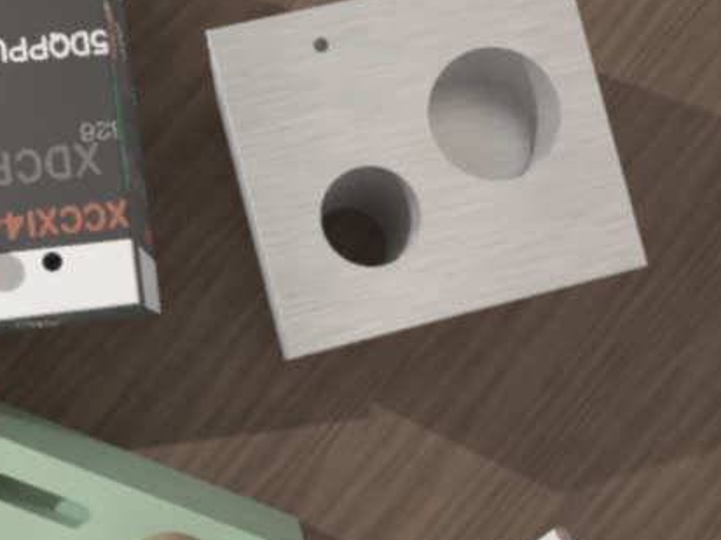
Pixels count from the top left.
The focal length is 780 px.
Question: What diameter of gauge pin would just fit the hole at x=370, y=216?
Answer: Approx. 1 in.

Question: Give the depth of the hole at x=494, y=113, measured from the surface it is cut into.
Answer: Approx. 1 in.

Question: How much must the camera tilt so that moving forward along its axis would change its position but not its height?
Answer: Approx. 80°.

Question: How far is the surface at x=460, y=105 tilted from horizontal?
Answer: Approx. 0°.

